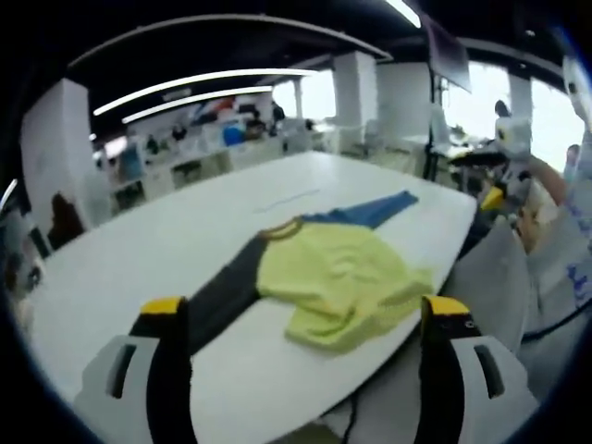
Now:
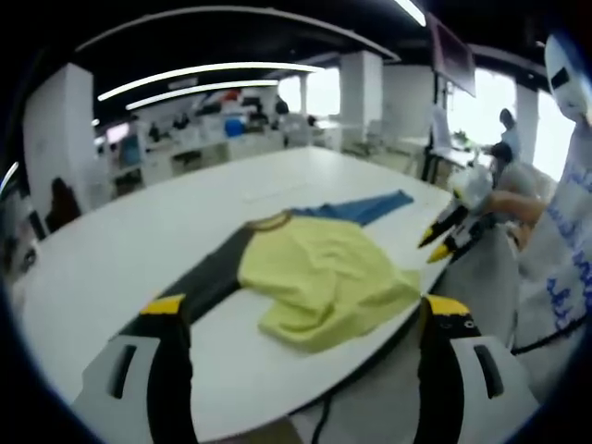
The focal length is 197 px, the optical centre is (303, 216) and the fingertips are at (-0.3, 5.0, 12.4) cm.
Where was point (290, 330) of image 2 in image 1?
[316, 334]
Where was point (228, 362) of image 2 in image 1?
[257, 370]
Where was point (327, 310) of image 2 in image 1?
[349, 313]
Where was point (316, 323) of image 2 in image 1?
[340, 326]
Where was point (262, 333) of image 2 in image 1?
[287, 340]
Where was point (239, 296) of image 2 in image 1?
[260, 306]
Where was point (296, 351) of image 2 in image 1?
[322, 354]
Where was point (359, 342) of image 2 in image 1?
[382, 340]
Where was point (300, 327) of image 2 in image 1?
[325, 331]
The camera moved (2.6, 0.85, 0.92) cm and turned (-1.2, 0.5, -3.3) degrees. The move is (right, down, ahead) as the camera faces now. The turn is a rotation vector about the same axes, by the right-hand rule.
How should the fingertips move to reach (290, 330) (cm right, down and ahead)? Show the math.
Match in image 1: (316, 334)
Lens distortion: too large to triangulate
Depth by eye ~ 25.7 cm
Right of the camera ~ -1.9 cm
Down from the camera ~ 16.9 cm
From the fingertips = (right, down, depth) - fingertips = (-1.9, 16.9, 25.7) - (-0.3, 5.0, 12.4) = (-1.6, 11.9, 13.3) cm
Would closing now pinch that exact spot? no
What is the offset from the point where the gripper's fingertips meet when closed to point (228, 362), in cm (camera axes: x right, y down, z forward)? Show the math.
Match in image 1: (257, 370)
Lens distortion: too large to triangulate
Depth by eye ~ 21.3 cm
Right of the camera ~ -10.8 cm
Down from the camera ~ 21.2 cm
From the fingertips = (right, down, depth) - fingertips = (-10.8, 21.2, 21.3) - (-0.3, 5.0, 12.4) = (-10.5, 16.2, 8.9) cm
Would closing now pinch that exact spot? no
